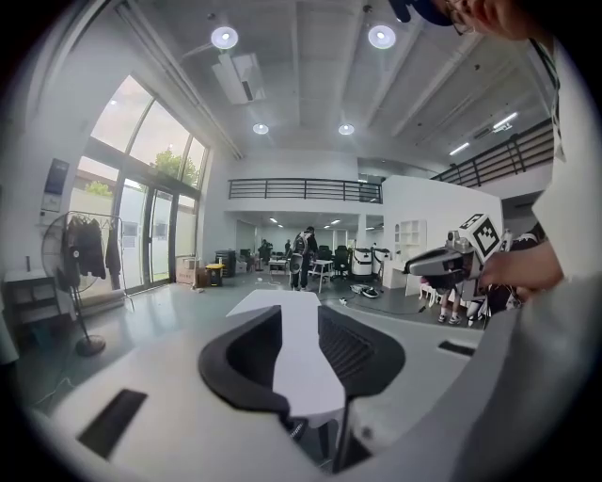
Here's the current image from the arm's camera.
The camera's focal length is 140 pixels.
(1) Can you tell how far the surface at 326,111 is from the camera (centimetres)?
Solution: 400 cm.
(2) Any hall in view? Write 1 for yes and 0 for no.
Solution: 1
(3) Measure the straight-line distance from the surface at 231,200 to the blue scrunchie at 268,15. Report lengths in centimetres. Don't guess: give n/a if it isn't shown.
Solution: n/a
